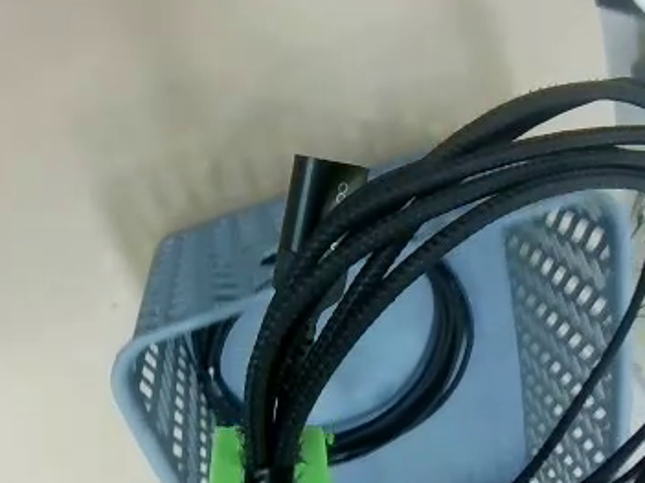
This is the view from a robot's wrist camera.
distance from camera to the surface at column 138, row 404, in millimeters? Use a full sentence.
The camera sees the surface at column 138, row 404 at a depth of 247 mm.
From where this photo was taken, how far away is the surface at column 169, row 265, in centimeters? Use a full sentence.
The estimated depth of the surface at column 169, row 265 from the camera is 31.7 cm.
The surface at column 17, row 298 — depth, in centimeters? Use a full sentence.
In camera coordinates, the surface at column 17, row 298 has a depth of 35.0 cm.
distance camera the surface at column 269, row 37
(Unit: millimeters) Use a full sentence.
From the lens, the surface at column 269, row 37 is about 326 mm away.
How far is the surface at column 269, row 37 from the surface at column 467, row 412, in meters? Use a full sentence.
The straight-line distance between the surface at column 269, row 37 and the surface at column 467, row 412 is 0.276 m.
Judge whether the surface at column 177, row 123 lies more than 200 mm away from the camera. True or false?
True
